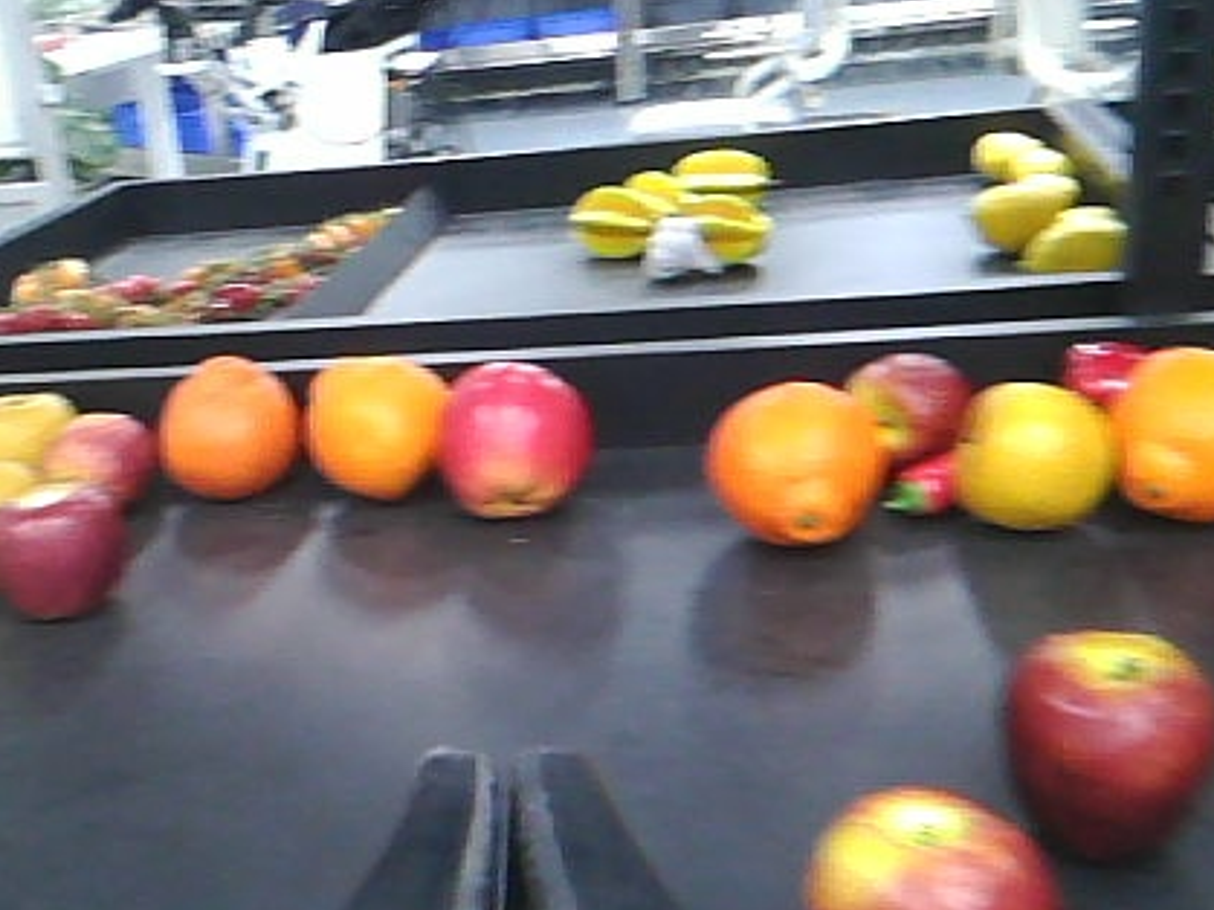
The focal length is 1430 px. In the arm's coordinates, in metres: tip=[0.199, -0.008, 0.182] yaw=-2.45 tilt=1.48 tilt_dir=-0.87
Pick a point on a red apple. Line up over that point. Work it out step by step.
Red apple: at (934, 908)
Spot straight below the gripper: below the picture
Gap right in the picture ≈ 0.112 m
Gap up in the picture ≈ 0.226 m
Picture right, in the arm's axes = (cos(yaw), sin(yaw)) = (cos(-2.45), sin(-2.45)) = (-0.770, -0.638)
Picture up, in the arm's axes = (-sin(yaw), cos(yaw)) = (0.638, -0.770)
Move = gap right × picture right + gap up × picture up = 0.112 × (-0.770, -0.638) + 0.226 × (0.638, -0.770) = (0.058, -0.245) m
New position = tip + move = (0.199, -0.008) + (0.058, -0.245) = (0.257, -0.253) m
Distance to move = √(0.058² + (-0.245)²) = 0.252 m
Already lined up (within 0.02 m)? 0.252 ≥ 0.02, so no
